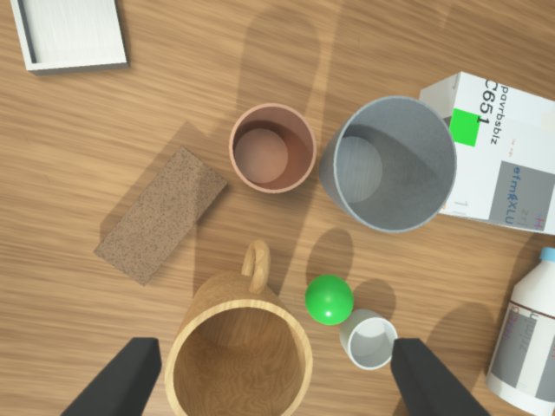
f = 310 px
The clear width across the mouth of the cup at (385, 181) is 9.0 cm.
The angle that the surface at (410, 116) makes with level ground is 81°.
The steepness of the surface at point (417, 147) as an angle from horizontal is 79°.
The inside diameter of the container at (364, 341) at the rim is 4.5 cm.
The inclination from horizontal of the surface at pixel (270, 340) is 84°.
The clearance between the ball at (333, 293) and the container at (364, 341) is 1.5 cm.
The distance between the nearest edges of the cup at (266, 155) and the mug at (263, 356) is 3.5 cm.
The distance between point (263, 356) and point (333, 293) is 7.7 cm.
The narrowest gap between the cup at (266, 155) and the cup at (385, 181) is 0.8 cm.
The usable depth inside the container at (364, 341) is 1.8 cm.
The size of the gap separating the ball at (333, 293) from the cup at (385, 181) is 5.8 cm.
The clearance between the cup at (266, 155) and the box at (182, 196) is 1.0 cm.
